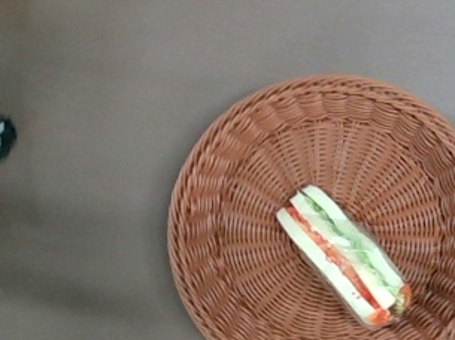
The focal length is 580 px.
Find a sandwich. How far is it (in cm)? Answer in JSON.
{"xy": [331, 242], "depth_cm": 49.0}
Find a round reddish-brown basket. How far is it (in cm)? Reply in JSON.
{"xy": [358, 137], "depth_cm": 54.5}
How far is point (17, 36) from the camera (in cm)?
57.0
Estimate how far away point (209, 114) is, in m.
0.565
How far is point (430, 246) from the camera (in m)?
0.554
